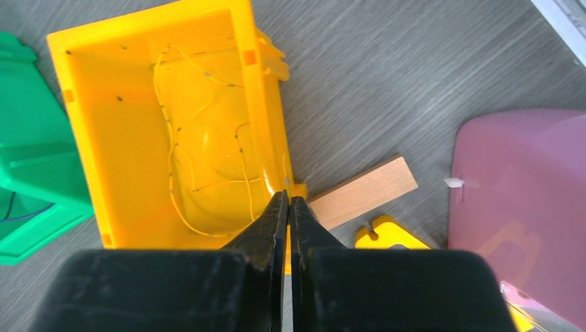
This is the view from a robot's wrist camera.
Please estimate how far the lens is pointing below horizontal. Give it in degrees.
75

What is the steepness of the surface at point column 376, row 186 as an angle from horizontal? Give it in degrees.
1

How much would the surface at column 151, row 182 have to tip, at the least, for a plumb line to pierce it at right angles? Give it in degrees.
87

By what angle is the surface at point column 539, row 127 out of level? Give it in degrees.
81

